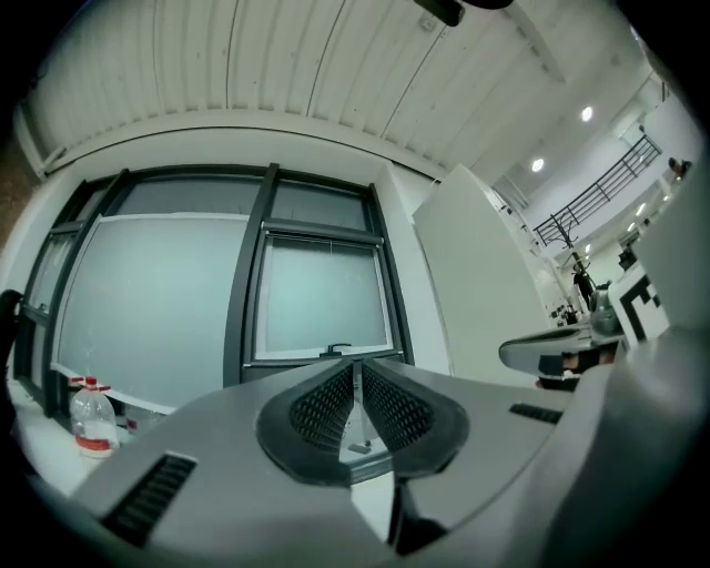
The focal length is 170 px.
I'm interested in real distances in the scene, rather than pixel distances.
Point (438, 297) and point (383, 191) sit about 106.7 centimetres from each other.
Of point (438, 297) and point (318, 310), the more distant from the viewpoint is point (318, 310).
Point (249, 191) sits 111.5 centimetres from the camera.
